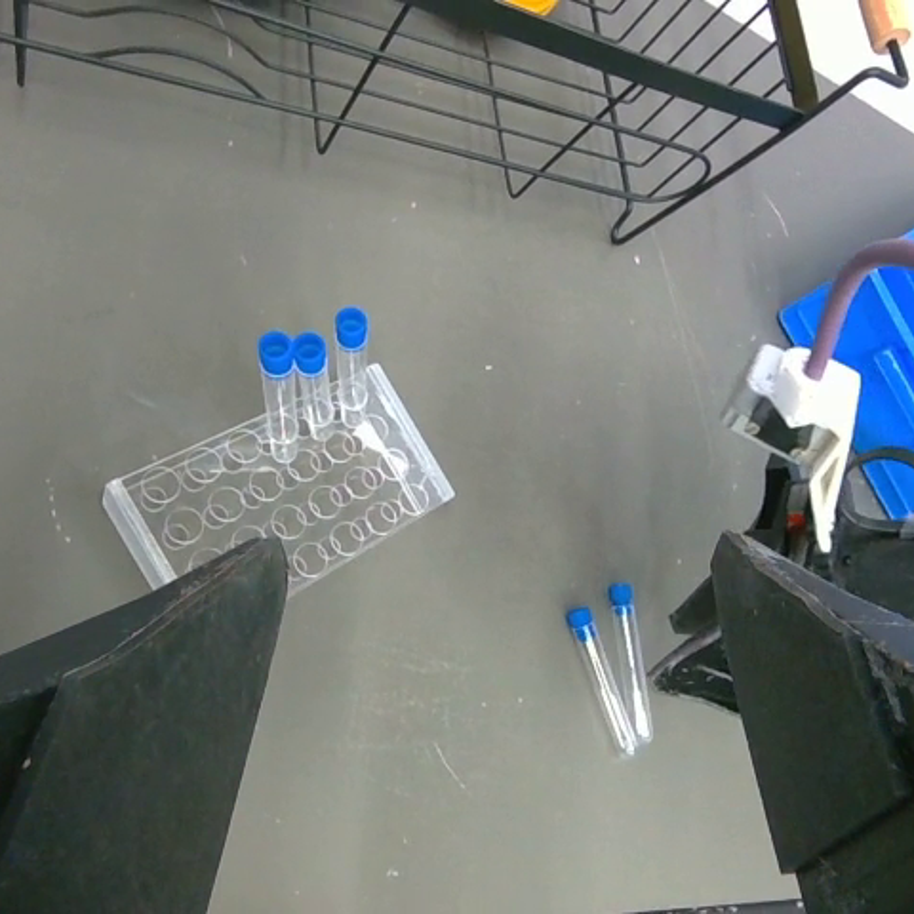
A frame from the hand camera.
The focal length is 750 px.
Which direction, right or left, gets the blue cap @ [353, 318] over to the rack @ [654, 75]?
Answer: Right.
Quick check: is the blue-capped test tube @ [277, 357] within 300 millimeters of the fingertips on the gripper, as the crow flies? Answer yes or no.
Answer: Yes.
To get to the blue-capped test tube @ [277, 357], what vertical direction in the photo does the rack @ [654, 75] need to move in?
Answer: Down.
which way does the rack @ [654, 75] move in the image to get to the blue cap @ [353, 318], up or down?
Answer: Down.
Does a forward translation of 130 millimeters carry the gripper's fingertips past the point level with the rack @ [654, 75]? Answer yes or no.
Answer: No.
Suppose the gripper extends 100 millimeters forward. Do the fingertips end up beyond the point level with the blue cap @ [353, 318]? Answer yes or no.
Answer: No.
